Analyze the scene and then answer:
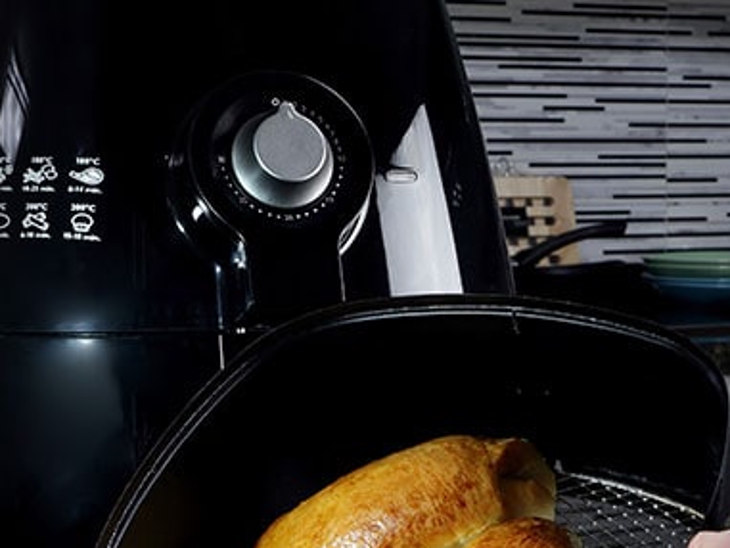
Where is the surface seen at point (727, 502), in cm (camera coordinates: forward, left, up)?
(36, -9, -5)

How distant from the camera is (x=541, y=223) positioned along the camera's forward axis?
2145 millimetres

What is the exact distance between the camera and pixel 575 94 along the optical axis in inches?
92.8

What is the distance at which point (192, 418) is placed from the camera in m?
0.43

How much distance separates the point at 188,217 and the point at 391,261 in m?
0.08

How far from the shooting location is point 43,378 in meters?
0.52

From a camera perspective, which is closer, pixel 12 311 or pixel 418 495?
pixel 418 495

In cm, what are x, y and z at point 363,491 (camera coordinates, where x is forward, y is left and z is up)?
(42, 0, -6)

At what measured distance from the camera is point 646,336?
402 mm

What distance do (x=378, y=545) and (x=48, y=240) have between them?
0.19 meters

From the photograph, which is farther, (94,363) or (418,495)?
(94,363)

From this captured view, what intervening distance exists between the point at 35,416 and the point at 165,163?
0.33 feet

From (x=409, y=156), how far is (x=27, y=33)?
0.48ft

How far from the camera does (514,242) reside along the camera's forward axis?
2076 millimetres

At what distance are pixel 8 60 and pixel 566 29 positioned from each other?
74.2 inches

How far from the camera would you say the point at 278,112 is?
53 cm

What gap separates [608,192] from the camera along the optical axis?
2.38 m

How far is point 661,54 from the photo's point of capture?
2.41 metres

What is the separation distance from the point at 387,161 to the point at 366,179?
16mm

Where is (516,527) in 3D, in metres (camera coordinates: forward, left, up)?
(0.40, -0.04, -0.07)
